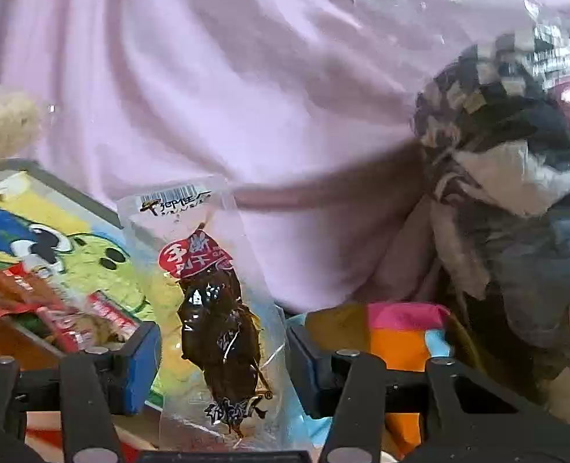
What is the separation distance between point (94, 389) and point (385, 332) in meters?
0.37

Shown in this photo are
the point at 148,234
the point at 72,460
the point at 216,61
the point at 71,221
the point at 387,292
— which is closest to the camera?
the point at 72,460

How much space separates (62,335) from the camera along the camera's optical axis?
0.737 feet

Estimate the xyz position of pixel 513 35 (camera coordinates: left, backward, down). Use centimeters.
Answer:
(-25.0, -38.0, -20.3)

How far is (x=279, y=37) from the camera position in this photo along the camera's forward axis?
522mm

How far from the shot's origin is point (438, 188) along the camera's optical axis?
0.47m

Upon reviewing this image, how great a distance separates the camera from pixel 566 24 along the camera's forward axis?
375 mm

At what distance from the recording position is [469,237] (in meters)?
0.45

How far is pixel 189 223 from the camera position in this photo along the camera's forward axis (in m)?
0.17

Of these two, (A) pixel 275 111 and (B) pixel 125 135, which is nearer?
(B) pixel 125 135

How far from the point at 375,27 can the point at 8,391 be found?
2.032 ft

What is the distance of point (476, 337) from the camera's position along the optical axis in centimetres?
45.6

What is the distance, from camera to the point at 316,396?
0.336ft

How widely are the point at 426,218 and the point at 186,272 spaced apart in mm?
515

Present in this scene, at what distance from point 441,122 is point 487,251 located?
0.14 metres

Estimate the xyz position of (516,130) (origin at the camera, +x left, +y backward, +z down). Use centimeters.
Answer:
(-21.8, -35.5, -9.2)

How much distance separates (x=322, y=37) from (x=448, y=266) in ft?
1.11

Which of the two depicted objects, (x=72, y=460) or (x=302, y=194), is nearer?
(x=72, y=460)

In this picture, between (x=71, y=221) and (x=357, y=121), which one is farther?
(x=357, y=121)

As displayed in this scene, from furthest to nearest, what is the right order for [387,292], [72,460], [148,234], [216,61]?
[387,292], [216,61], [148,234], [72,460]

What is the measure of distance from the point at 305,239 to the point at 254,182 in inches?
4.05

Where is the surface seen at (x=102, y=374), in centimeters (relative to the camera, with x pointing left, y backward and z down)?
(4.3, -9.3, 3.5)

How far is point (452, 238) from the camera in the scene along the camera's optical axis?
1.564 feet
